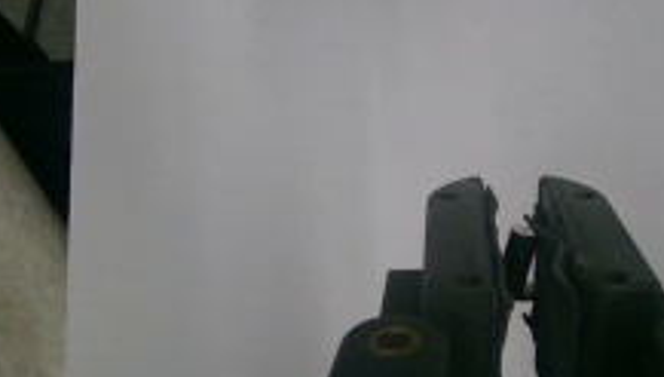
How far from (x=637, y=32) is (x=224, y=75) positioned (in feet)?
0.390

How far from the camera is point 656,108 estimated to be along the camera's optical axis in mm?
175

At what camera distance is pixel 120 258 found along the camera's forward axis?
0.642 feet

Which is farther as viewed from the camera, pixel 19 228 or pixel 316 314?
pixel 19 228

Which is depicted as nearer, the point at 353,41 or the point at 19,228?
the point at 353,41

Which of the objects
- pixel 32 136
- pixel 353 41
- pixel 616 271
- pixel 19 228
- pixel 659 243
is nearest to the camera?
pixel 616 271

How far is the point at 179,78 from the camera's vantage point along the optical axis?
0.200 m

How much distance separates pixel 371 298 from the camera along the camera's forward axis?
181 mm

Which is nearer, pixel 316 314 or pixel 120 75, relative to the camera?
pixel 316 314

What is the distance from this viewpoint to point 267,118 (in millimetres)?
194

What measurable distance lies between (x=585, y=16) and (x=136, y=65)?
130mm

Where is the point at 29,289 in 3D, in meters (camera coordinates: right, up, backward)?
(-0.101, -0.034, -0.247)

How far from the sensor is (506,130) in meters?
0.181

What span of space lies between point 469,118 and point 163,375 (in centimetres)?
10.8

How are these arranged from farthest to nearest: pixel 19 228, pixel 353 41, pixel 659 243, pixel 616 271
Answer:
pixel 19 228, pixel 353 41, pixel 659 243, pixel 616 271

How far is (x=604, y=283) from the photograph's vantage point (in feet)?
0.232

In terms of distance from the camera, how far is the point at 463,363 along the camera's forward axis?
7.1 centimetres

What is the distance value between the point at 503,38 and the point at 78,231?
13.1cm

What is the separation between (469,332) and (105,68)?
162 millimetres

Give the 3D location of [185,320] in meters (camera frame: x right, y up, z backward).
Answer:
(-0.038, -0.036, -0.190)

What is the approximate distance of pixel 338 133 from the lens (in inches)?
7.46

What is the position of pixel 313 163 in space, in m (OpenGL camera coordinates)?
(-0.004, 0.007, -0.189)

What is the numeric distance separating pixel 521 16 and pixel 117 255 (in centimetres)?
13.1
